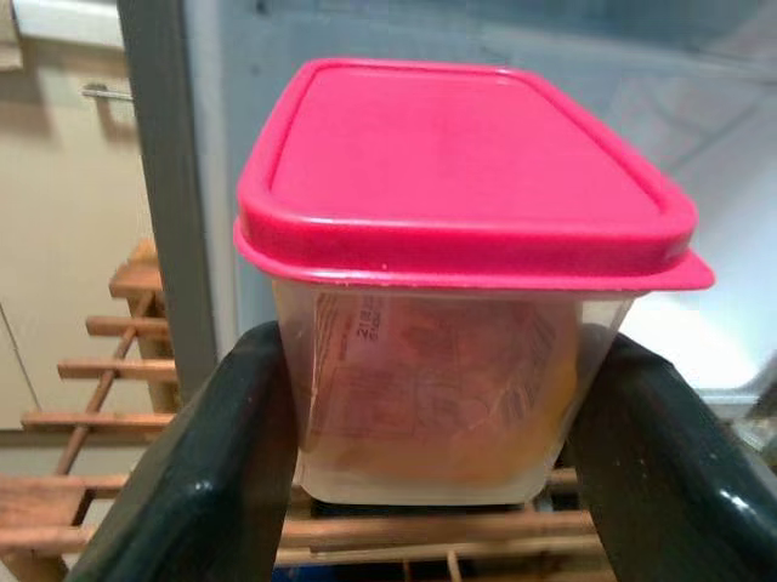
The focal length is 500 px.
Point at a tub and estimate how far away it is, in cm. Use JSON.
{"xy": [449, 291], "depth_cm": 6.2}
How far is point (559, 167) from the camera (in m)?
0.082
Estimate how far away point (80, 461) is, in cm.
30.2
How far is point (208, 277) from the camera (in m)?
0.233
